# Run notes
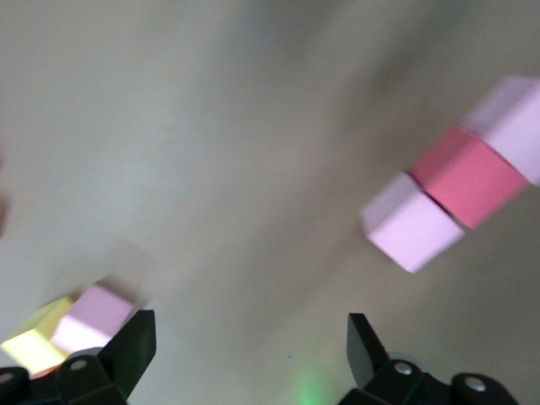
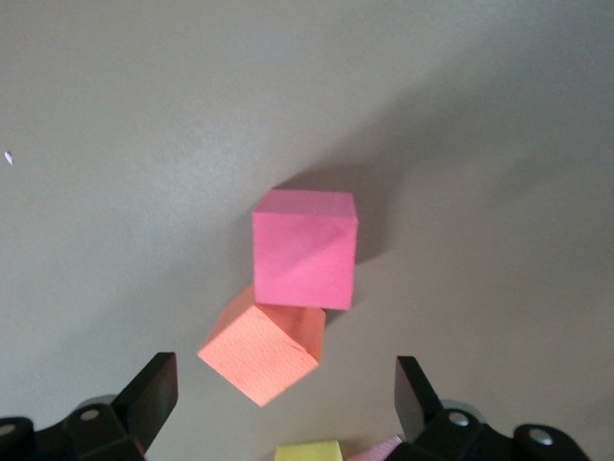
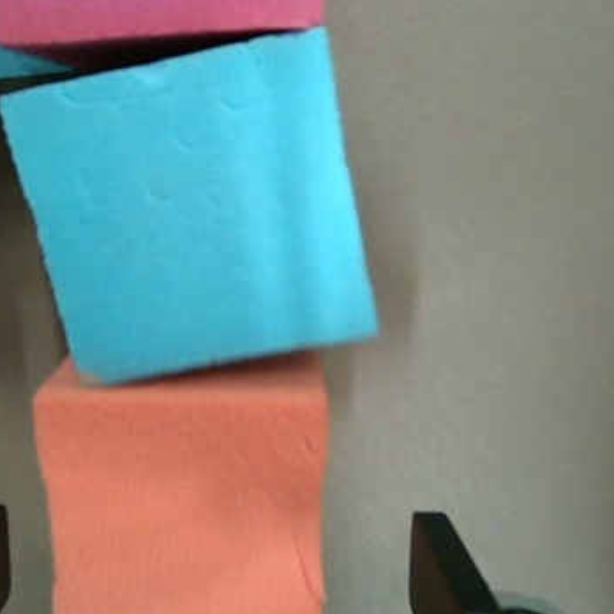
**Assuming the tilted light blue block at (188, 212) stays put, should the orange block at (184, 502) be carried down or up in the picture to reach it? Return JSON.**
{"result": "up"}

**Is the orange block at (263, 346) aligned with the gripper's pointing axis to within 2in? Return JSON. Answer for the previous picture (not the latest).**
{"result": true}

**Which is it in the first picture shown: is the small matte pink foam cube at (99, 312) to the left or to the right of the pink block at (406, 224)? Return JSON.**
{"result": "left"}

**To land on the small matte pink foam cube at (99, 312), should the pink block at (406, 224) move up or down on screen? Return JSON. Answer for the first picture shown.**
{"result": "down"}

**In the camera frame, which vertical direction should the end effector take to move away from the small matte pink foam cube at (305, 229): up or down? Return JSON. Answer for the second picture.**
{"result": "down"}

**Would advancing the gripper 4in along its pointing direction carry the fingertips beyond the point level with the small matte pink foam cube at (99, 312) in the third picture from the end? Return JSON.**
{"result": false}

